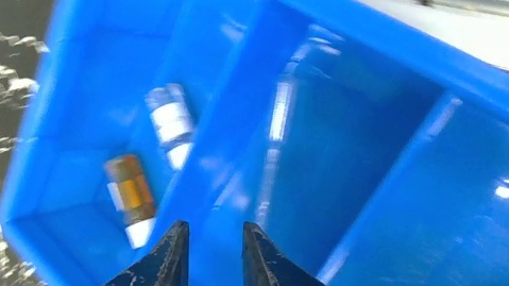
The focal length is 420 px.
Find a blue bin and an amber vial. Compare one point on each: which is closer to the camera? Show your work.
Blue bin: at (337, 152), depth ≈ 22.4 cm
Amber vial: at (129, 189), depth ≈ 28.4 cm
Comparison: 22.4 < 28.4
Closer to the camera: blue bin
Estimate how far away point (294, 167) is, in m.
0.237
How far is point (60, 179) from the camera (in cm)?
26.6
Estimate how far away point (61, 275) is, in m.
0.235
